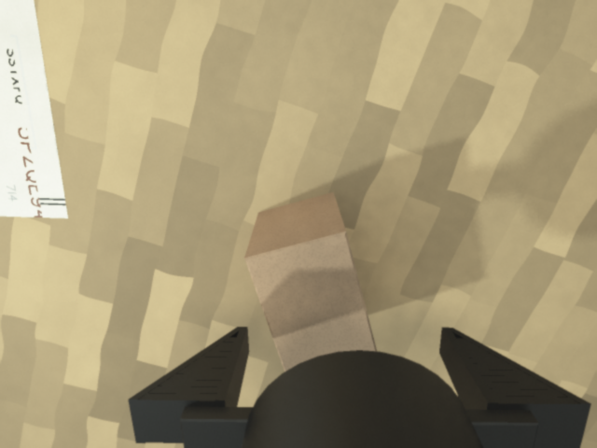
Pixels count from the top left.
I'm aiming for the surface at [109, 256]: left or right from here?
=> Left.
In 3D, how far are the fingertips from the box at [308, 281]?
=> 0.029 metres.
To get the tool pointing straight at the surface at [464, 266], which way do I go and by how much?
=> Right: 0.074 metres, up: 0.003 metres.
